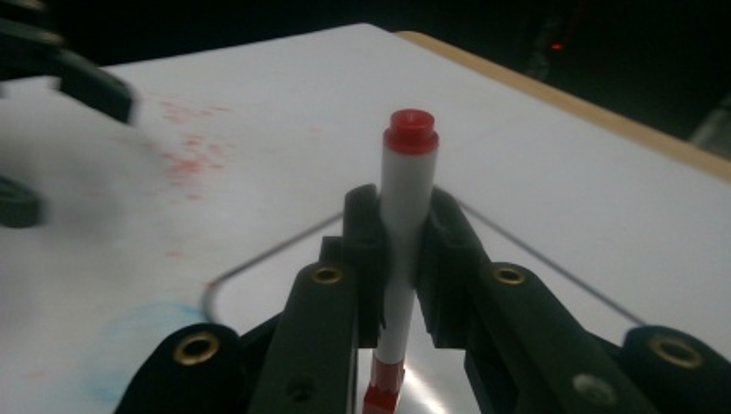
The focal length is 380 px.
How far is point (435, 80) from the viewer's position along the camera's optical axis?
0.395m

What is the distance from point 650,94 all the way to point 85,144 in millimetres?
1746

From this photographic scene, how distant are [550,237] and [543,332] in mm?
197

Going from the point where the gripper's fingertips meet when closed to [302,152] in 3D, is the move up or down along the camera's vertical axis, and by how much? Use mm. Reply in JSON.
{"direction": "up", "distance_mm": 46}

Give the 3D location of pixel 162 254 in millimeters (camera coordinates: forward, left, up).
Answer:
(193, 105, -25)

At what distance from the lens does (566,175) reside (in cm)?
28.6

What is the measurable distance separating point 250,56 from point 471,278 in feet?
1.287

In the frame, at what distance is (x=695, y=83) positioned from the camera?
4.163 ft

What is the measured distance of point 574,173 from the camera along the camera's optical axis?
0.947 feet

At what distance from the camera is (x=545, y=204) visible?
25.6 cm

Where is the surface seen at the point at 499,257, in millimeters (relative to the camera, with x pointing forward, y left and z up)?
(211, -76, -29)

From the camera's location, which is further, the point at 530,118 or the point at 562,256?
the point at 530,118

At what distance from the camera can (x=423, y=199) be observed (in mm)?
84

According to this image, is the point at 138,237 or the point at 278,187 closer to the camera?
the point at 138,237

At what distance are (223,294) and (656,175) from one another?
33.1cm

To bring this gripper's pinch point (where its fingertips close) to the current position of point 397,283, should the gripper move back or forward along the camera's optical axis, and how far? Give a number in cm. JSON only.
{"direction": "back", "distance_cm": 2.0}

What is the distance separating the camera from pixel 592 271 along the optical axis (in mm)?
214

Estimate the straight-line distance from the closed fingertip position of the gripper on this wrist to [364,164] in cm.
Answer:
16.1

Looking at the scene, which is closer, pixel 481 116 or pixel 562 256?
pixel 562 256

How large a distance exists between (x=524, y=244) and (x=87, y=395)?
22.4 centimetres

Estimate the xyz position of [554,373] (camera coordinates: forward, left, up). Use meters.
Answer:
(0.049, -0.025, -0.022)

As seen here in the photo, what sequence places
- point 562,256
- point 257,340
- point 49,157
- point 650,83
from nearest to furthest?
point 257,340, point 562,256, point 49,157, point 650,83

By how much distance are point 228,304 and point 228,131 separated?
15.7 centimetres

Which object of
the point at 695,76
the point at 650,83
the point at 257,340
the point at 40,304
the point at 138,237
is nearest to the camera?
the point at 257,340

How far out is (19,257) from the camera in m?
0.183

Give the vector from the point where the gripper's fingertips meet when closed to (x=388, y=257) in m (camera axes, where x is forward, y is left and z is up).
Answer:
(-0.022, 0.003, -0.006)

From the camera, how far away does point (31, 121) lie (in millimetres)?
269
